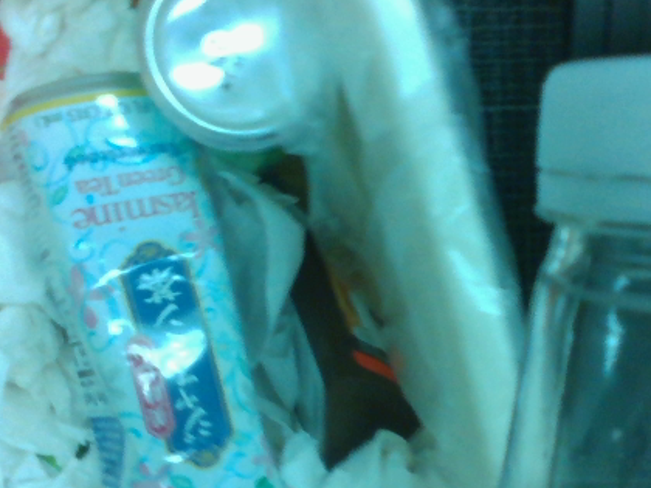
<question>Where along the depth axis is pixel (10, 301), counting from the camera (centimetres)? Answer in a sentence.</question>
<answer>I'd say 35.9 centimetres.</answer>
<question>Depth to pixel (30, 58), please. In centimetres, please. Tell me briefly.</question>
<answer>About 36.6 centimetres.</answer>
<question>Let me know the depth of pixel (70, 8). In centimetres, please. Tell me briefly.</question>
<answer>Approximately 36.3 centimetres.</answer>
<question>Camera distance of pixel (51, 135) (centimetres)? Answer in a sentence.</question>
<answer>It's about 32.2 centimetres away.</answer>
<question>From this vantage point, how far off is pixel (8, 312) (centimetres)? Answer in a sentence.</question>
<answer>It's 35.9 centimetres away.</answer>
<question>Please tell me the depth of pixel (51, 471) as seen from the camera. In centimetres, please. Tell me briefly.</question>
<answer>36.5 centimetres, roughly.</answer>
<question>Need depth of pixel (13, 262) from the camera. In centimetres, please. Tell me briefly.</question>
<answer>35.8 centimetres from the camera.</answer>
